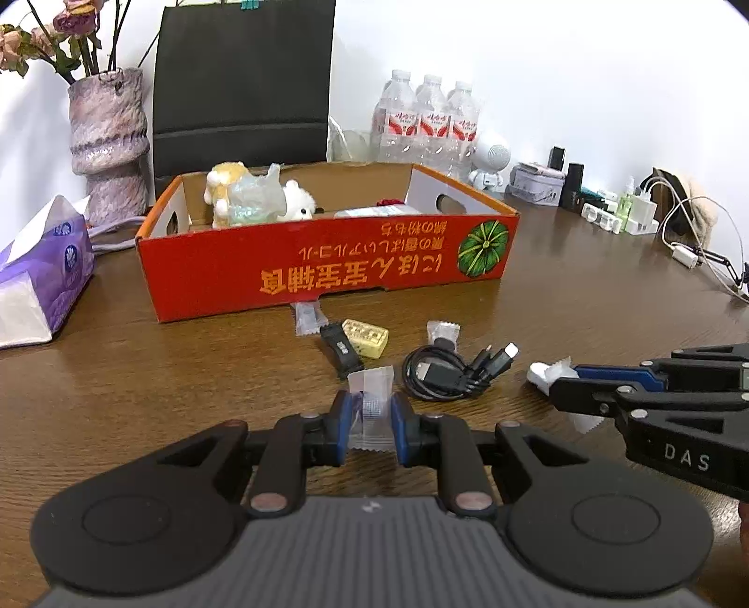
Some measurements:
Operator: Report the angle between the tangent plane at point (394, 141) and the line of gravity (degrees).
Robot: Roughly 10 deg.
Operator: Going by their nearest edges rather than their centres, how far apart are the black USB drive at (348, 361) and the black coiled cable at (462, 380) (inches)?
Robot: Roughly 1.0 in.
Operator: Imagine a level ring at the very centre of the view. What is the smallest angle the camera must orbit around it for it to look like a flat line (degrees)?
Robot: Roughly 33 deg.
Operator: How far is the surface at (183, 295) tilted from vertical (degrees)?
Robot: Roughly 3 deg.
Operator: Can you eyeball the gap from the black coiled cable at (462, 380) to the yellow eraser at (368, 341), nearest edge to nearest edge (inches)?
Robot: Roughly 0.9 in.
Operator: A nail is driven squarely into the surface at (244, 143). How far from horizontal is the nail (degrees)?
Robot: Roughly 2 deg.
